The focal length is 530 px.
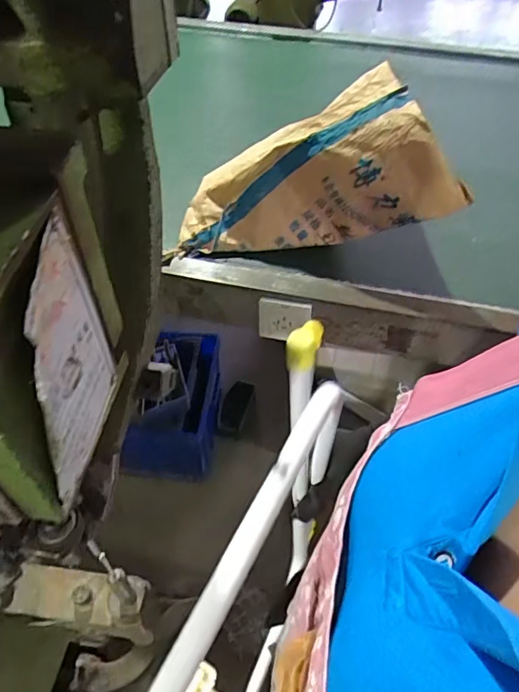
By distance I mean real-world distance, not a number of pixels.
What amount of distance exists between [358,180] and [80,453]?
0.71 m

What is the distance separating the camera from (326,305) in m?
0.86

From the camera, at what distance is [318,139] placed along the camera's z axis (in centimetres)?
83.8

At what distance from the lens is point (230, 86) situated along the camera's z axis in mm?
1295

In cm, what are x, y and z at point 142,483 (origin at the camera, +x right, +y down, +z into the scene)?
(-33.9, 39.9, 152.6)

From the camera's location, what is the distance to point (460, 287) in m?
0.95

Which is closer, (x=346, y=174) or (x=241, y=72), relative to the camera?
(x=346, y=174)

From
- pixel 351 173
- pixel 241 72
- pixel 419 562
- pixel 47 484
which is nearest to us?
pixel 47 484

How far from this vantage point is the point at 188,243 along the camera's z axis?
95.2 cm

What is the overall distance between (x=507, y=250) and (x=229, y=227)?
50.8cm

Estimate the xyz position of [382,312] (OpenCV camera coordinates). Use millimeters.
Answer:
(197, -54, 845)

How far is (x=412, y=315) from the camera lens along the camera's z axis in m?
0.83

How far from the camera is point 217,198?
94.9 cm

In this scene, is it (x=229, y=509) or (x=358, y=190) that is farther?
(x=229, y=509)

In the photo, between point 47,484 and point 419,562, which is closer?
point 47,484

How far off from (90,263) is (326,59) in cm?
149.0

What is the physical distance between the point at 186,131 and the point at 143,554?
110.4cm

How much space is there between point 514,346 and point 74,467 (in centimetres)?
23.4

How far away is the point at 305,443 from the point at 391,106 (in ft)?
2.12

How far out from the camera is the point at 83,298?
223mm

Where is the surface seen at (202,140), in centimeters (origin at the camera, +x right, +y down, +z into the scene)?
(-14.2, -50.9, 130.5)

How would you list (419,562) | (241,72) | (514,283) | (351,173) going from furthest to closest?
1. (241,72)
2. (514,283)
3. (351,173)
4. (419,562)

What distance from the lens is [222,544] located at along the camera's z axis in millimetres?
1547
